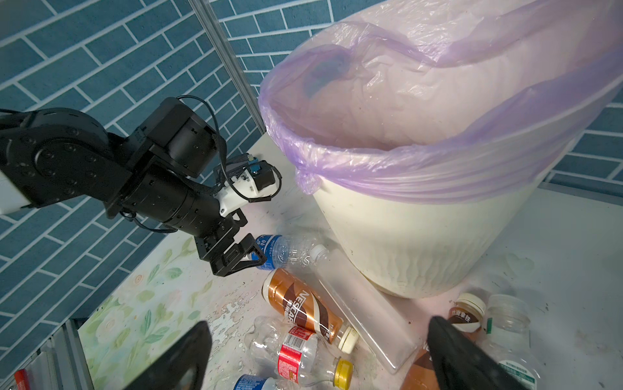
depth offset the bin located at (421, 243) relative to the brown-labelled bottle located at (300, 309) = -14.4 cm
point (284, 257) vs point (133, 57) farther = Point (133, 57)
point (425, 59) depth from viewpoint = 29.1 cm
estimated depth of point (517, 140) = 10.4 cm
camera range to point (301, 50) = 25.4 cm
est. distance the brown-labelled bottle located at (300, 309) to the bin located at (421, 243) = 21.8 cm
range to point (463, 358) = 7.0 cm
